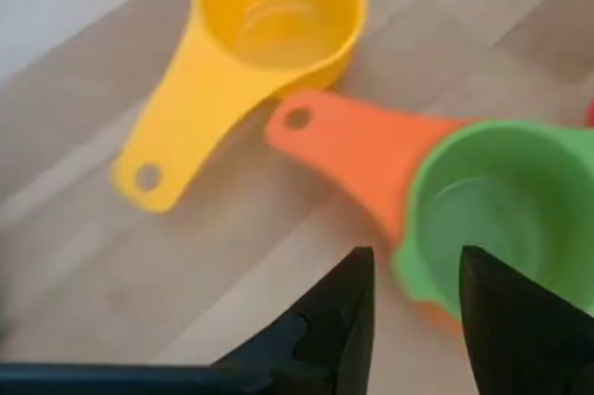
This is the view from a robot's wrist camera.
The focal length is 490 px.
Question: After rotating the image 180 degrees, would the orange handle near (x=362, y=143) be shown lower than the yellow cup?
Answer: no

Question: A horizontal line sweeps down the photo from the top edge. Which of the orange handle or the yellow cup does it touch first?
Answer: the yellow cup

